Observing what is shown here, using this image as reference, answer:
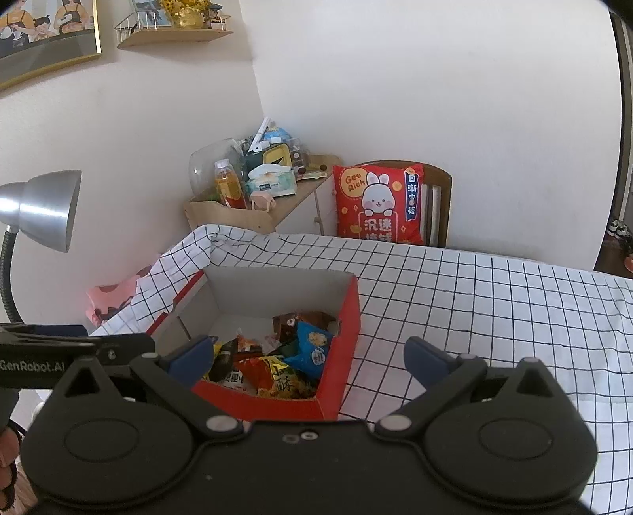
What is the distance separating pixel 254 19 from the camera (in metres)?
0.934

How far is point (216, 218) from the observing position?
2.755 feet

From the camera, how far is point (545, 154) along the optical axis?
80.1 centimetres

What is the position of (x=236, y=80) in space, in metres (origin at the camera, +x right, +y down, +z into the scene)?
(-0.309, -0.779, 1.006)

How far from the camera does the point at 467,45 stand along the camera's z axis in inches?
28.23

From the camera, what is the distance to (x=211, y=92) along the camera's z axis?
906mm

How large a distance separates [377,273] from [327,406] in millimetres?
332

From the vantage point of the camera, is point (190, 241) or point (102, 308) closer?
point (102, 308)

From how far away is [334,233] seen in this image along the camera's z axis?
1189mm

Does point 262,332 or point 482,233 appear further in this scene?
point 482,233

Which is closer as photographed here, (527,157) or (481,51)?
(481,51)

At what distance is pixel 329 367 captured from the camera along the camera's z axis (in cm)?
30.0

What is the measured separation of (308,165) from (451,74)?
708 millimetres

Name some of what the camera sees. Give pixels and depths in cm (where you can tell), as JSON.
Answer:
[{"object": "blue bag", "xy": [313, 345], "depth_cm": 35.6}, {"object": "metal lamp", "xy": [44, 210]}]

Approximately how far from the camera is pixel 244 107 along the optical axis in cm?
108.6

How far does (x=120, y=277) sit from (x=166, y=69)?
26.62 inches

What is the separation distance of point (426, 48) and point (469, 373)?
3.848ft

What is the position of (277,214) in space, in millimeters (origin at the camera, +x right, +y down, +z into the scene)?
(-98, -160, 840)
